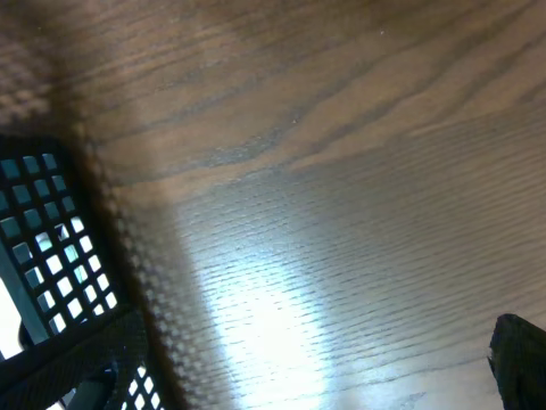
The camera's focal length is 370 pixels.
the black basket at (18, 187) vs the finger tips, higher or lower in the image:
Higher
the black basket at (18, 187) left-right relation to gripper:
Left
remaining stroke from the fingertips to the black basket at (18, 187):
85 millimetres
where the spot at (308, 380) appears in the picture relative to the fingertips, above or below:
Below
